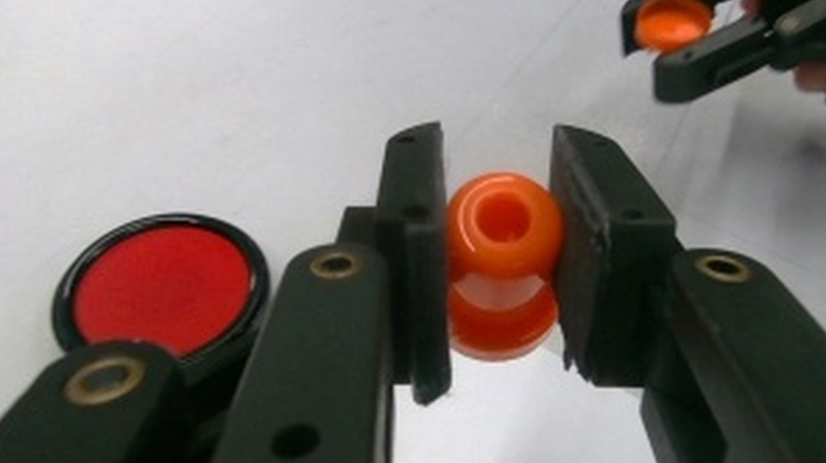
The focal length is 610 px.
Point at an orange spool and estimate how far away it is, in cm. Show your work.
Position in the image: (500, 210)
Edge pixels: (505, 174), (505, 358)
Size in the image = 358 - 174 = 184 px
Real size ~ 3.1 cm
Depth = focal length * real size / size in the image = 610 * 3.1 / 184 = 10.3 cm
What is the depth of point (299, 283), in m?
0.072
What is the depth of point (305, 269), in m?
0.075
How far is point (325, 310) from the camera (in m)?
0.068
